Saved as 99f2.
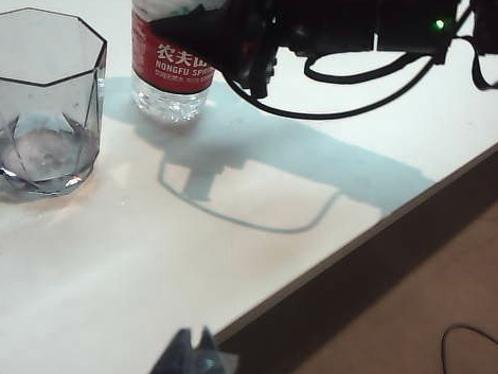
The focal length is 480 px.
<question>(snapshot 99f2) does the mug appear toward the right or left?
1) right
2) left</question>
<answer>2)</answer>
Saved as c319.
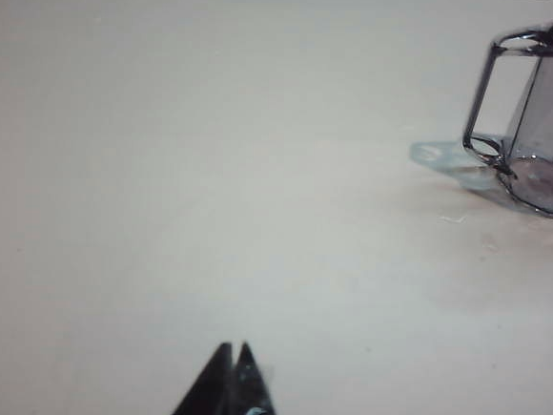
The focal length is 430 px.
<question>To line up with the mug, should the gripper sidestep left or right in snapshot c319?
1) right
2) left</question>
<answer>1)</answer>
